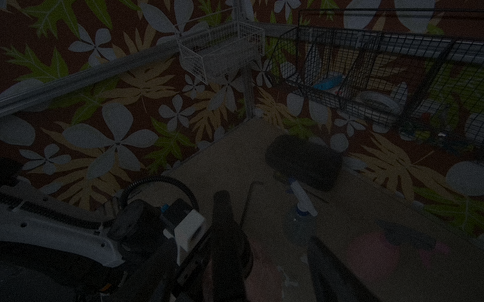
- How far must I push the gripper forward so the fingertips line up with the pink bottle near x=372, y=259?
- That'd be 6.3 inches.
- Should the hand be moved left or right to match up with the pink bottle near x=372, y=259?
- Right, no doubt.
